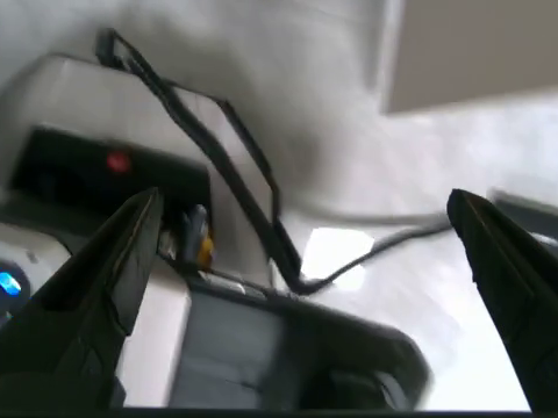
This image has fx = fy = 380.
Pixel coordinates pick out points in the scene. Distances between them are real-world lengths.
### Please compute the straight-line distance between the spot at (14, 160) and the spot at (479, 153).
Around 30.7 in, point to point.

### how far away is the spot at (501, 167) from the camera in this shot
Around 28.9 in.

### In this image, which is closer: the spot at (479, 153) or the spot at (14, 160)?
Looks like the spot at (14, 160).

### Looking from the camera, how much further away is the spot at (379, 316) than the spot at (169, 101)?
The spot at (379, 316) sits 13.6 in further back.

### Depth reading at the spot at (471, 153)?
28.9 in or so.

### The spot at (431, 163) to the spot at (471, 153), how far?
Straight line: 3.0 in.

